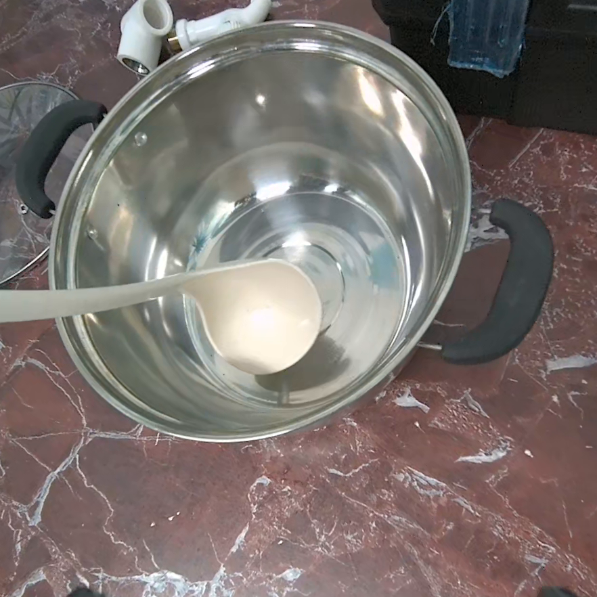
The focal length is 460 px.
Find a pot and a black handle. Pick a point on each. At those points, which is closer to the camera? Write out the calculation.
Pot: pixel (287, 145), depth ≈ 35.6 cm
Black handle: pixel (503, 329), depth ≈ 21.4 cm
Compare the depths: 21.4 < 35.6
Closer: black handle
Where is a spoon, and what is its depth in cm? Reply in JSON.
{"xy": [255, 298], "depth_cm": 31.2}
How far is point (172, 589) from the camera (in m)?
0.34
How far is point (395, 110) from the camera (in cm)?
28.8
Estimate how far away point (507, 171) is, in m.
0.37
